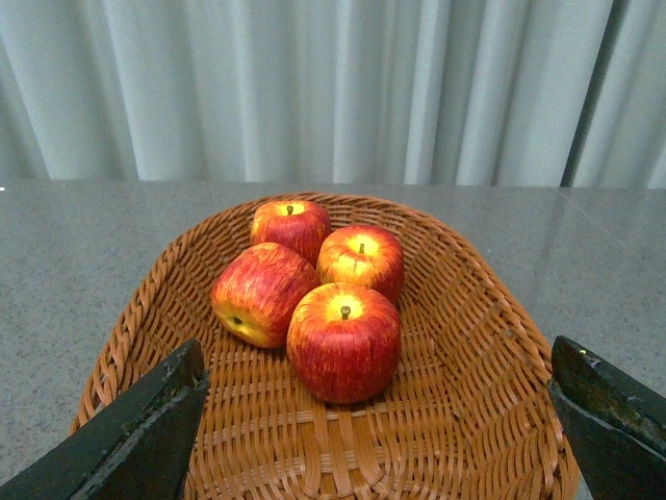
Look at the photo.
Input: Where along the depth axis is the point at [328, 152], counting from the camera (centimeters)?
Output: About 63.5 cm.
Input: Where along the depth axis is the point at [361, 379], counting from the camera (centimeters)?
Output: About 23.2 cm.
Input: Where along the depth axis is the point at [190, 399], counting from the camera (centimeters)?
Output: About 8.8 cm.
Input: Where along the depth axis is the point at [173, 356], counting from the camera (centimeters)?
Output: About 8.5 cm.
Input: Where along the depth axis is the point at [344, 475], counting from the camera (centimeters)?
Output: About 21.5 cm.
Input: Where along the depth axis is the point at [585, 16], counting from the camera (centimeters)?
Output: About 51.9 cm.
